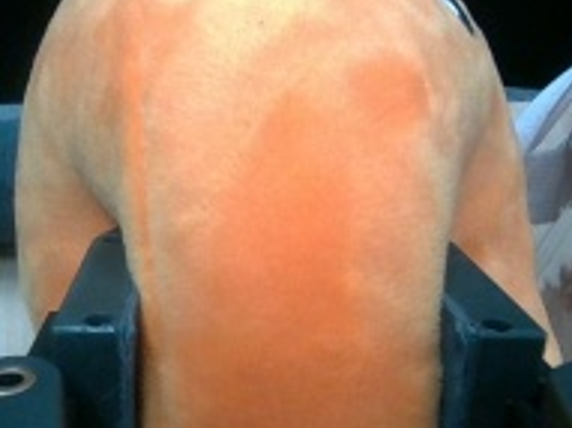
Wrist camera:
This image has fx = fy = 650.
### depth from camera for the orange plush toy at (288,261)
7.8 cm

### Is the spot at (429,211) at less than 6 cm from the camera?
Nope

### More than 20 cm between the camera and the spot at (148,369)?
Nope

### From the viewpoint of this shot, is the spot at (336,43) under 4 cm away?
Nope

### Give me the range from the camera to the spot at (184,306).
7.8 cm

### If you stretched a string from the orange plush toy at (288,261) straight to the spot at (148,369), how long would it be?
2.3 cm

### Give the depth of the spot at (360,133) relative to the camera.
8.0 cm

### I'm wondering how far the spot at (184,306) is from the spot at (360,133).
3.0 cm

